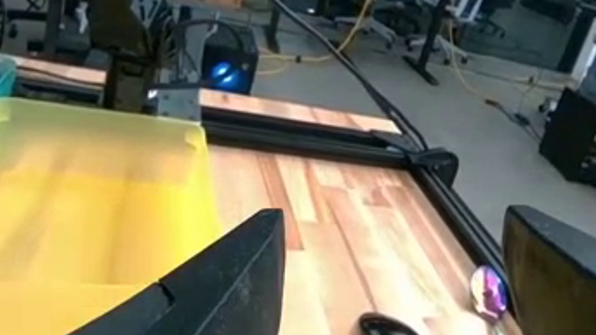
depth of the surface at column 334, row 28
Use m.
5.002
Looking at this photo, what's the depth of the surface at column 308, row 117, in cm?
83.6
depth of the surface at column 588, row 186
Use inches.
135.0
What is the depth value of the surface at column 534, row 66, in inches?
208.2
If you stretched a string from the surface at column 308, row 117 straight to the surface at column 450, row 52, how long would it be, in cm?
476.9
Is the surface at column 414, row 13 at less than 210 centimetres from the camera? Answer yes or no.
No.
